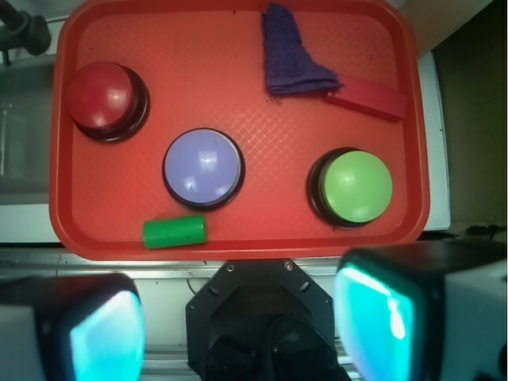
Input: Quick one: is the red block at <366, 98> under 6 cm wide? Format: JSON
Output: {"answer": true}
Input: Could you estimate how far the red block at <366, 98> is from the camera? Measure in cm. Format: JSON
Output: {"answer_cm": 27.9}
